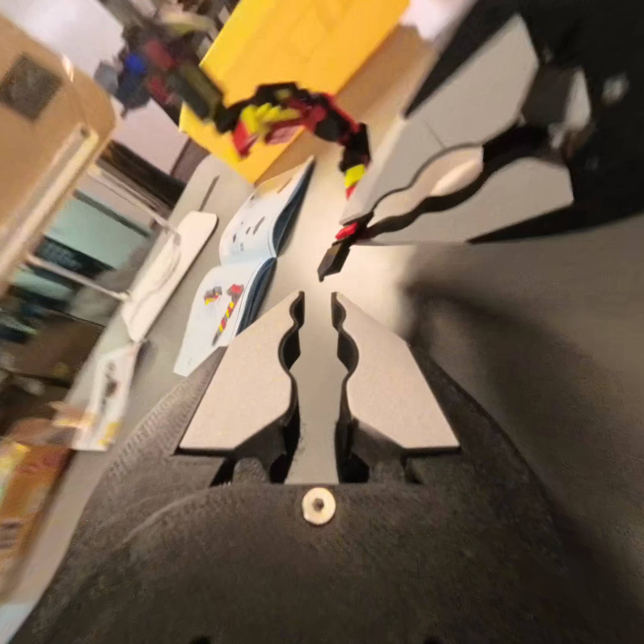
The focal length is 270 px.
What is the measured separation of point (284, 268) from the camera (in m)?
0.255

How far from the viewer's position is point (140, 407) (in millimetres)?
306

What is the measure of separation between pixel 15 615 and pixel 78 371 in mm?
2561

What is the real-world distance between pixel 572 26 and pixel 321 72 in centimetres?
32.0

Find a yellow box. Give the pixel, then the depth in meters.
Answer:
[296, 62], 0.298 meters

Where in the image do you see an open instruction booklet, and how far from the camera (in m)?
[244, 265], 0.284 m

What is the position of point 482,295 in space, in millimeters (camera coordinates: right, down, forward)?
(83, -14, 140)

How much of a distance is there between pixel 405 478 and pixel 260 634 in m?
0.038

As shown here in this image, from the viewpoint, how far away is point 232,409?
0.073 metres

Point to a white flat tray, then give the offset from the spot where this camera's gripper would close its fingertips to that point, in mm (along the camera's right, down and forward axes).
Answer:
(174, 271), offset (-229, -63, 267)

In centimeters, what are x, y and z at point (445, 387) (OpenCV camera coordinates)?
(3.6, 1.9, 8.0)

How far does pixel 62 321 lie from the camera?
2.159m

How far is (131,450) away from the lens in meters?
0.063

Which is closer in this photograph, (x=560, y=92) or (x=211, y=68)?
(x=560, y=92)

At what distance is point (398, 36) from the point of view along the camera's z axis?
12.04 inches

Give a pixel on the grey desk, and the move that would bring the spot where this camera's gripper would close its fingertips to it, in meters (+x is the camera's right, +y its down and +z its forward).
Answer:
(366, 296), offset (0.030, -0.002, 0.032)

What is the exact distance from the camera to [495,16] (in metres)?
0.082

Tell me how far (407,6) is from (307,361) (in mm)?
399

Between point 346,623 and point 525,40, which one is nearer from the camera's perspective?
point 346,623

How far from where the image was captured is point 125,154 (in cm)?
228.0

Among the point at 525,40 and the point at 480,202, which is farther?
the point at 480,202
